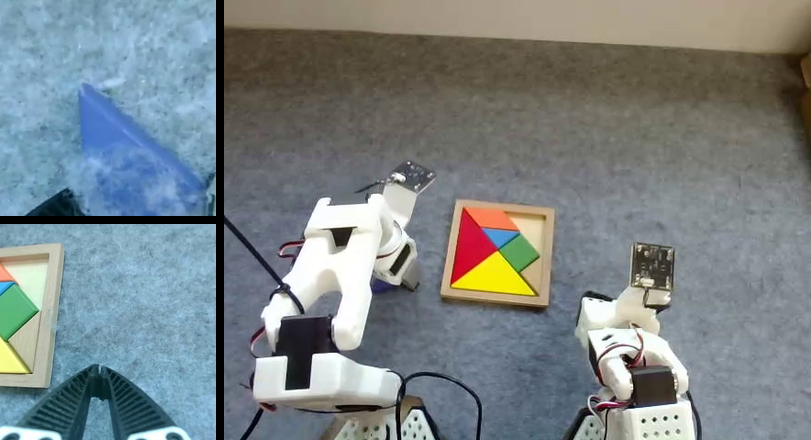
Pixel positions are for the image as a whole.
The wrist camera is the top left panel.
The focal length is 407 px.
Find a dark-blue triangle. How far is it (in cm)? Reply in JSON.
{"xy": [131, 180], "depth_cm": 10.7}
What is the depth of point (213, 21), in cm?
9.7
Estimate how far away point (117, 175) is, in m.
0.11
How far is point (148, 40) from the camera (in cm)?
9.9
